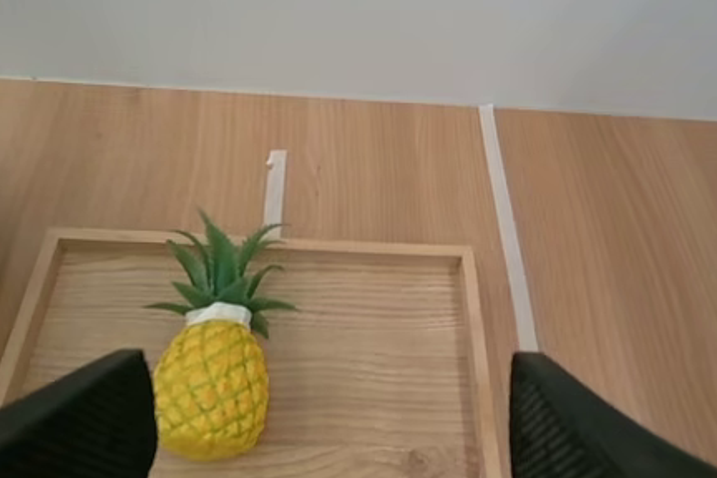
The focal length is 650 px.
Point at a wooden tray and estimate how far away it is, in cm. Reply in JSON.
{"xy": [379, 435], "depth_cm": 34.9}
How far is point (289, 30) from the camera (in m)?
0.454
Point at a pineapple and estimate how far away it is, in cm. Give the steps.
Position in the image: (209, 377)
Edges: (183, 455), (238, 246)
Apparent span = sqrt((238 - 183)^2 + (455 - 246)^2) = 216 px
True span: about 10.8 cm
Distance from the camera = focal length * true span / apparent span = 650 * 10.8 / 216 = 32.5 cm
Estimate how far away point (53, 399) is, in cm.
8.8
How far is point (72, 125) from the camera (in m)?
0.458
